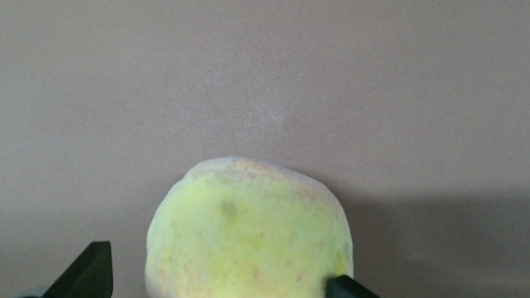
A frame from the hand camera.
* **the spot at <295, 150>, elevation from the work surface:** 0.0 inches.
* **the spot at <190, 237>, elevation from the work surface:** 2.9 inches.
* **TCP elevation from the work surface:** 1.2 inches.
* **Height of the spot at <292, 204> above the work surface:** 2.5 inches.
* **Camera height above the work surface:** 7.7 inches.
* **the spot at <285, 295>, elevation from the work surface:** 2.8 inches.
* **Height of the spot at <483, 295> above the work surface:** 0.0 inches.
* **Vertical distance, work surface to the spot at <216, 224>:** 2.9 inches.
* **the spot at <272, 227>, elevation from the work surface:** 2.7 inches.
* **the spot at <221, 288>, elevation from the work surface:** 3.0 inches.
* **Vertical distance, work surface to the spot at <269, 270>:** 2.8 inches.
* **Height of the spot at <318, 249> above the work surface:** 2.5 inches.
